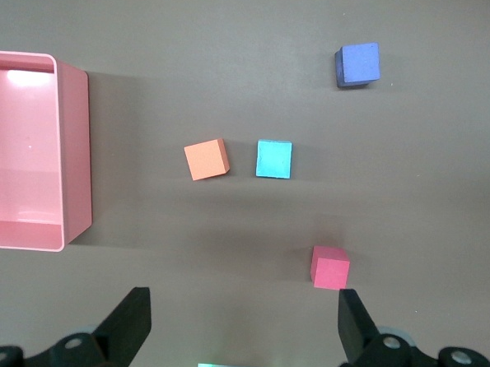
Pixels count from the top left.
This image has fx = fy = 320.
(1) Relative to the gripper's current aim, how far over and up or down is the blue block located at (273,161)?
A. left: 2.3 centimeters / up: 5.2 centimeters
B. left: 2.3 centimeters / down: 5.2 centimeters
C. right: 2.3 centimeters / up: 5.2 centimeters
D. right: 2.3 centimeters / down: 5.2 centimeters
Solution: C
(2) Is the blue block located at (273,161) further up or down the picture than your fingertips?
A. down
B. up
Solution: B
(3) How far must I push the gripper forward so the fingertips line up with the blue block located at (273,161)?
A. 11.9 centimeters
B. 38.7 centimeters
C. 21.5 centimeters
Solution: B
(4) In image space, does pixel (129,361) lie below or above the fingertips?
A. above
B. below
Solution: B
